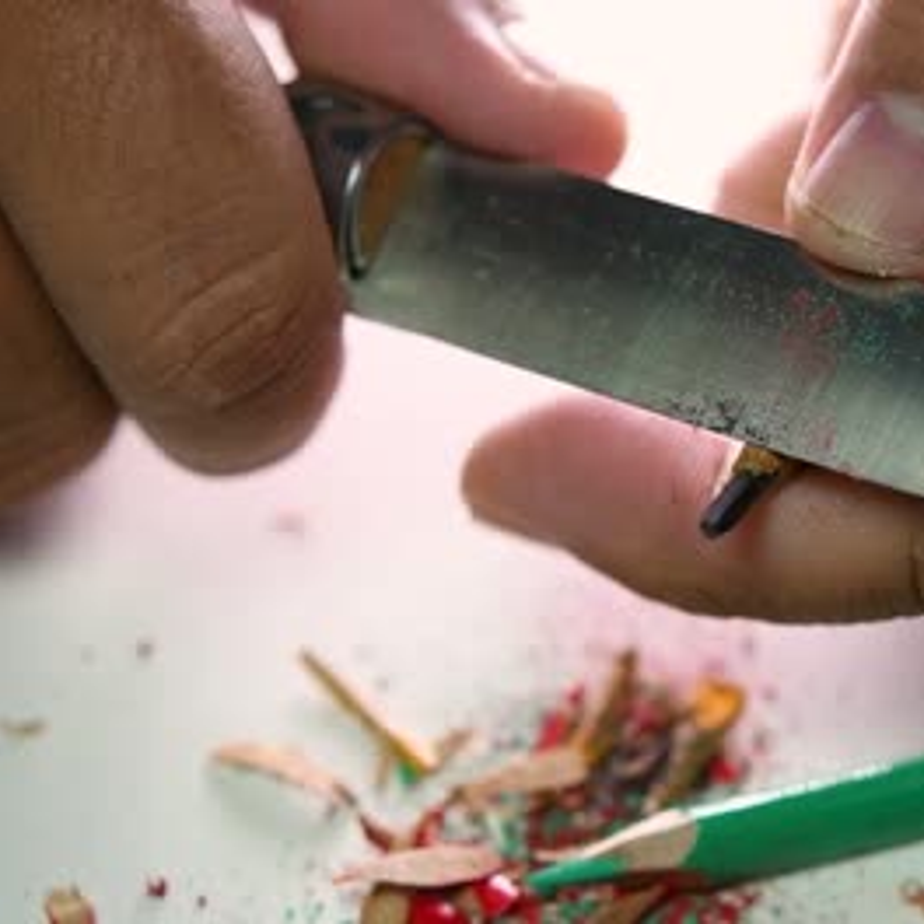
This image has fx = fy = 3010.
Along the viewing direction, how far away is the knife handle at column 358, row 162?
29.2 centimetres
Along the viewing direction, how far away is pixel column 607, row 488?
28.9 centimetres
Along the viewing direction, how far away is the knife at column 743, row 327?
26.8 centimetres
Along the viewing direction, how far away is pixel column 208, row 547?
33.0 centimetres
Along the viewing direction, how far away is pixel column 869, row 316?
26.5 centimetres
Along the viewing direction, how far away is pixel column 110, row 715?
30.9 centimetres
